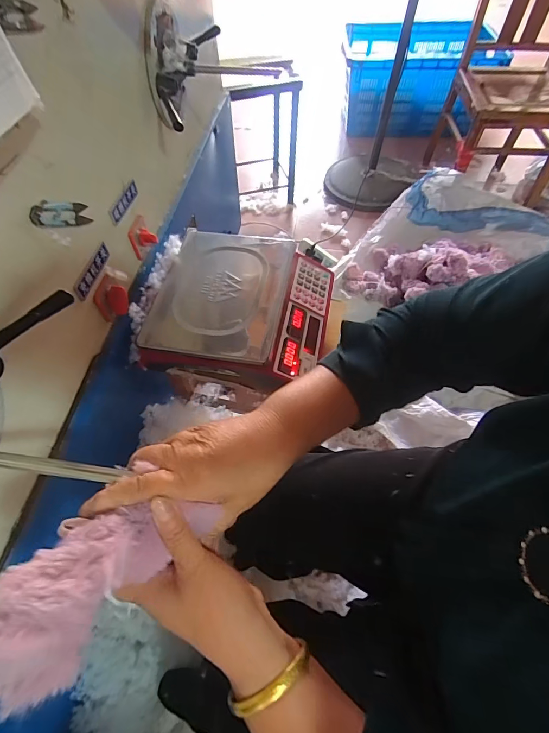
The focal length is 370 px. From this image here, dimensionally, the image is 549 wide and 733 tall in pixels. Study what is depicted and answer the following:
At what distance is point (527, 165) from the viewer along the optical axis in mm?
1807

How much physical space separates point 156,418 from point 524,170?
2.086 metres

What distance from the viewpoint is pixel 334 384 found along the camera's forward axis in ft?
1.083

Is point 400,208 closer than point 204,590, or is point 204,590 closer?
point 204,590

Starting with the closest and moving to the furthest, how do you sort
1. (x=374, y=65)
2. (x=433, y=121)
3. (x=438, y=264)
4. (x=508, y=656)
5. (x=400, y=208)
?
(x=508, y=656), (x=438, y=264), (x=400, y=208), (x=374, y=65), (x=433, y=121)

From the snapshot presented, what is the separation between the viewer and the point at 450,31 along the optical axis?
1985 millimetres

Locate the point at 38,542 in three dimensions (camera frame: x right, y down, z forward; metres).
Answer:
(-0.297, 0.222, 0.470)

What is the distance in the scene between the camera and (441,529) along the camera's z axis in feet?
0.899

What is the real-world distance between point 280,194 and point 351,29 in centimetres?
107.7

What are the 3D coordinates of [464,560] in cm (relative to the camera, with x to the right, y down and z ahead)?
(12.6, 12.8, 24.6)

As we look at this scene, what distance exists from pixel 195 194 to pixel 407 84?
3.924 ft

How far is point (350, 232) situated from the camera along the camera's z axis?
5.091 feet

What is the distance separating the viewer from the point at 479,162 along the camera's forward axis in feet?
6.043

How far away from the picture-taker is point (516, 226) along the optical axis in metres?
1.420

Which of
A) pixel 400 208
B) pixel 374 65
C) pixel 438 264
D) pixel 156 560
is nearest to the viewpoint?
pixel 156 560

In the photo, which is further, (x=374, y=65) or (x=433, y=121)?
(x=433, y=121)

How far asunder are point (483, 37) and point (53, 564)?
2307 millimetres

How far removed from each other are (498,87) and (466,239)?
649 millimetres

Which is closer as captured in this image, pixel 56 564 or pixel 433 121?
pixel 56 564

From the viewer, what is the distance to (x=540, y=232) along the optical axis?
1372 mm

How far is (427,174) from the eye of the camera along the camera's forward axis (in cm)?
149.1

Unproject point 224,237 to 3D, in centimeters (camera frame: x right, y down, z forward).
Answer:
(-10.1, -26.4, 76.0)

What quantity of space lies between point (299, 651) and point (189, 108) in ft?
3.495
